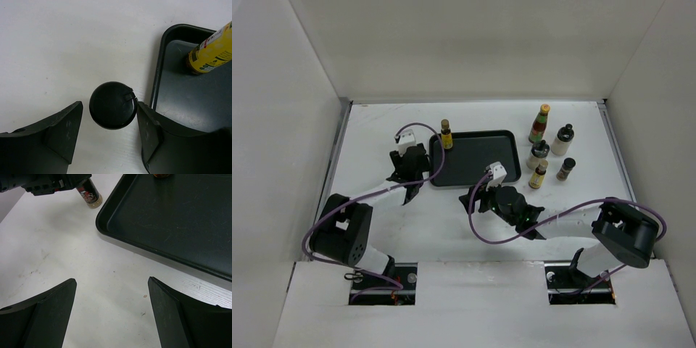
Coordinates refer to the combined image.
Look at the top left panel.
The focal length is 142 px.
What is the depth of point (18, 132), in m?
0.068
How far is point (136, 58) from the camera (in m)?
0.241
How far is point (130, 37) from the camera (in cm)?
24.8
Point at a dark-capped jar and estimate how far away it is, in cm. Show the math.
Position in the image: (112, 105)
Edge pixels: (89, 105), (137, 105)
Apparent span = 137 - 89 = 48 px
Real span ~ 4.1 cm
Distance from the camera = focal length * real span / apparent span = 142 * 4.1 / 48 = 12.1 cm
